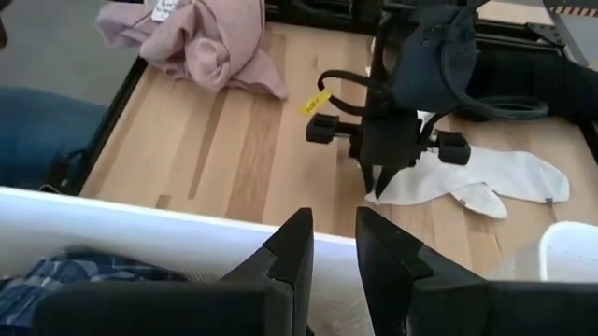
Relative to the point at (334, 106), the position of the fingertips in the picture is lower.
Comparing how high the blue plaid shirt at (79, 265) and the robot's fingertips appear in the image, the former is lower.
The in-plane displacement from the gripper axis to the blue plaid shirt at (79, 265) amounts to 14.1 cm left and 5.8 cm down.
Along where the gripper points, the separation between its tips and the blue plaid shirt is 4.7 cm.
